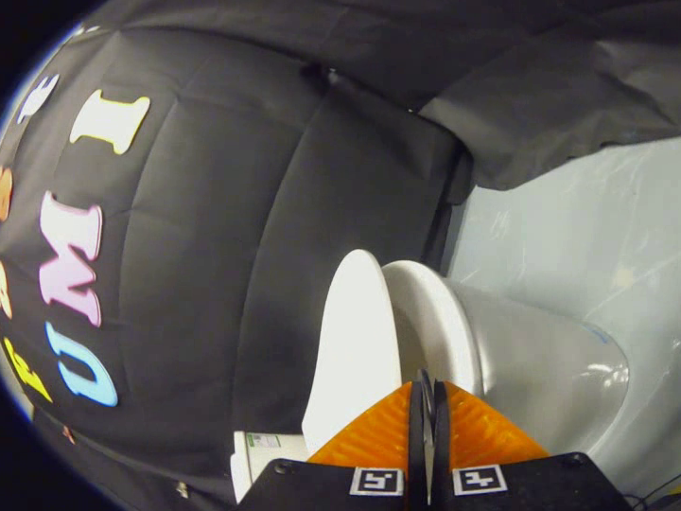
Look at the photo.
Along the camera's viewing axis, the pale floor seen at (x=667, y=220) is 25.1 centimeters out.
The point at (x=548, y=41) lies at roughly 33.7 centimeters from the camera.
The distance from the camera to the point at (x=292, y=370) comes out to 82.1 centimeters.
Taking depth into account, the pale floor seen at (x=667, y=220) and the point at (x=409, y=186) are 63.9 centimeters apart.
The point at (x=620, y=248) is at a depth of 33.0 centimeters.
